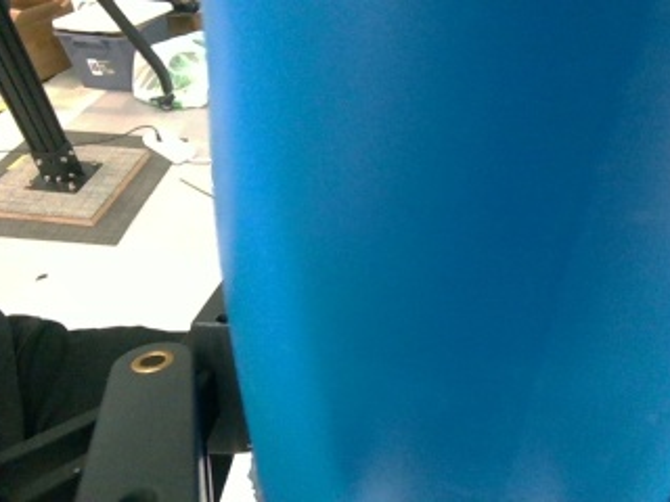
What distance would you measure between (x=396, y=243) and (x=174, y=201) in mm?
1567

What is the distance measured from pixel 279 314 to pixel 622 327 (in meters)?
0.038

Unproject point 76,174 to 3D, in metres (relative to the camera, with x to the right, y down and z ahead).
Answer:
(-0.855, -0.254, 1.555)

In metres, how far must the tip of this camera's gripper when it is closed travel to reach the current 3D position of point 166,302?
1.189

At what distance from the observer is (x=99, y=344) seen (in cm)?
41.0

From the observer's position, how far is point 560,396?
5.1 centimetres

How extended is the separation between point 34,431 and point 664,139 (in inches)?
16.21

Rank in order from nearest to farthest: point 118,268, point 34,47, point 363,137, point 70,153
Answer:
1. point 363,137
2. point 118,268
3. point 70,153
4. point 34,47

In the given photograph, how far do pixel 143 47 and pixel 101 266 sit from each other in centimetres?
95.7

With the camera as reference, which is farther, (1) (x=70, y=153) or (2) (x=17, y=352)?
(1) (x=70, y=153)

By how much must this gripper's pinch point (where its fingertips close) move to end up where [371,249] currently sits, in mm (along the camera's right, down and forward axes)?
(-12, -7, -66)

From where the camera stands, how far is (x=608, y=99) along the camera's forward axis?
0.120 feet

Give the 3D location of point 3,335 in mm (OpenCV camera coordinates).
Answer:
(-261, 67, 372)

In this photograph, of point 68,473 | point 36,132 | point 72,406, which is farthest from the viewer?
point 36,132

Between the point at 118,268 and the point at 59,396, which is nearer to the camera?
the point at 59,396

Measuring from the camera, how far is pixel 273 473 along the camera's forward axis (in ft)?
0.228

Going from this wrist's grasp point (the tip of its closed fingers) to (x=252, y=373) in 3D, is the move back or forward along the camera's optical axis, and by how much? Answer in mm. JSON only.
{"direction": "back", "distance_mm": 48}

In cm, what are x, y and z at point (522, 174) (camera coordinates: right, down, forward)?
(1.7, -0.7, 4.0)

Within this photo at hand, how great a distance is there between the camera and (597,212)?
1.61 inches

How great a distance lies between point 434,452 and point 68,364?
0.410m

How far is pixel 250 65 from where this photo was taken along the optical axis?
4.4cm

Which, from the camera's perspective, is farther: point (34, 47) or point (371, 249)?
point (34, 47)

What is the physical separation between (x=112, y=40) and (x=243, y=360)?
2.221 metres

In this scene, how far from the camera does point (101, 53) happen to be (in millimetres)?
1954

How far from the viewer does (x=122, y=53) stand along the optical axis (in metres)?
1.929

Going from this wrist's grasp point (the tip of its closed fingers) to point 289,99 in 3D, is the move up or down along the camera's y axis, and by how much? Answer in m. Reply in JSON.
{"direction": "up", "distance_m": 0.020}

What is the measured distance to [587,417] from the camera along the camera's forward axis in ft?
0.171
